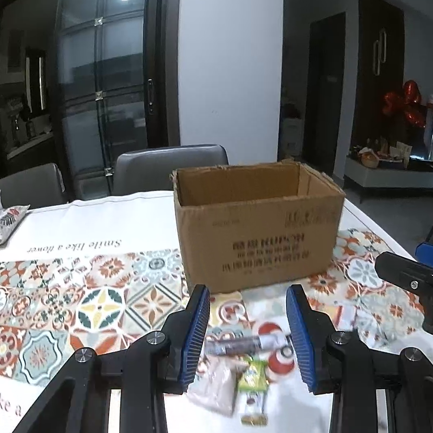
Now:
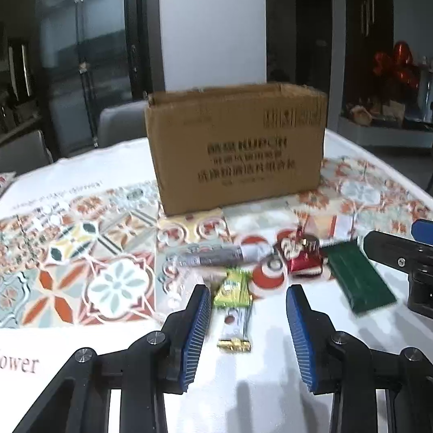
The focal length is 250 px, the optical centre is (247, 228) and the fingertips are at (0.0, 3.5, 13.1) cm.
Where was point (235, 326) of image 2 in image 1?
[255, 407]
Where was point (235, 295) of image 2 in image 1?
[255, 382]
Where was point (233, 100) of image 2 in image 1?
[259, 204]
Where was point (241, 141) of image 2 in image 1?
[264, 239]
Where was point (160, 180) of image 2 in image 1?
[187, 268]
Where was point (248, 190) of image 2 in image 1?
[265, 276]
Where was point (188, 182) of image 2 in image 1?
[212, 270]
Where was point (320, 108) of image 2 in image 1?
[338, 207]
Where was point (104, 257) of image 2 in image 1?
[134, 332]
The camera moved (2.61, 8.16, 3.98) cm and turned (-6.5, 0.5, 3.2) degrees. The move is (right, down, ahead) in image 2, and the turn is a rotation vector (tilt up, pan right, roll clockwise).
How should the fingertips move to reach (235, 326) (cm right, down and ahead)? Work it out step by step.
Match in image 1: (255, 407)
Lens distortion: too large to triangulate
Depth by eye ≈ 19.6 cm
Right of the camera ≈ -1.0 cm
Down from the camera ≈ 8.2 cm
Offset = (right, down, depth) - fingertips = (-1.0, 8.2, 19.6) - (0.0, 3.5, 13.1) = (-1.0, 4.7, 6.5) cm
Between the fingers? no
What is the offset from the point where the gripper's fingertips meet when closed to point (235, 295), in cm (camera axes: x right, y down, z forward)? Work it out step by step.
Match in image 1: (255, 382)
Lens distortion: too large to triangulate
Depth by eye ≈ 21.6 cm
Right of the camera ≈ -1.0 cm
Down from the camera ≈ 6.0 cm
Offset = (right, down, depth) - fingertips = (-1.0, 6.0, 21.6) - (0.0, 3.5, 13.1) = (-1.0, 2.5, 8.5) cm
Between the fingers? no
